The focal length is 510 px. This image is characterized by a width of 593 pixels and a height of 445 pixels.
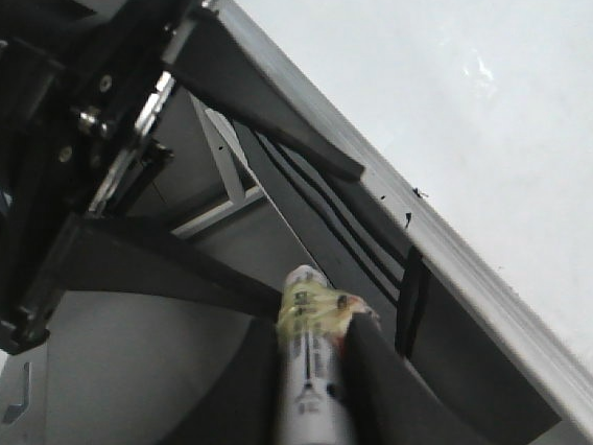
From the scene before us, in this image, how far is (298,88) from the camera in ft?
1.077

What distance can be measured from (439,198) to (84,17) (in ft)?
0.579

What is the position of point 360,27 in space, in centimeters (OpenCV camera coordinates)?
(3.7, -11.2, 29.4)

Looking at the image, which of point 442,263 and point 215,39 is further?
point 442,263

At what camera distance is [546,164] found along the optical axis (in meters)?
0.221

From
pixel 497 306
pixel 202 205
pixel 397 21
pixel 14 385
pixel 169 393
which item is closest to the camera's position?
pixel 497 306

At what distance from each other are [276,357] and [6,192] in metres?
0.112

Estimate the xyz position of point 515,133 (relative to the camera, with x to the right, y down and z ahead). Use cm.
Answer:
(10.0, -4.1, 23.0)

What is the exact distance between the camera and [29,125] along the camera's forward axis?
5.83 inches

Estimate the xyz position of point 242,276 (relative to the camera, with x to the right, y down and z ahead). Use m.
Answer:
(-0.017, 0.017, 0.167)

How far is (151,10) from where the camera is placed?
15.0cm

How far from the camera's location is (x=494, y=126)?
0.778ft

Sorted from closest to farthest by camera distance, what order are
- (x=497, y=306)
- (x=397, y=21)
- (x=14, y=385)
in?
(x=497, y=306) < (x=397, y=21) < (x=14, y=385)

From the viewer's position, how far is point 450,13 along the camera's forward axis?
253 millimetres

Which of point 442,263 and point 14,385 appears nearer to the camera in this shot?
point 442,263

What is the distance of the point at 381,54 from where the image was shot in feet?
0.926

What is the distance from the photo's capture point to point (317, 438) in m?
0.083

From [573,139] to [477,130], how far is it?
4.3cm

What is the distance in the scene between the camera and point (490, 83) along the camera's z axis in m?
0.239

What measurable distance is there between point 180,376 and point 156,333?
0.414 ft

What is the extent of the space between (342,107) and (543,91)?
11.5 centimetres

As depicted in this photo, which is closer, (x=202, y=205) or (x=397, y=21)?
(x=397, y=21)

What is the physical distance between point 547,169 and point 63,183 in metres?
0.191
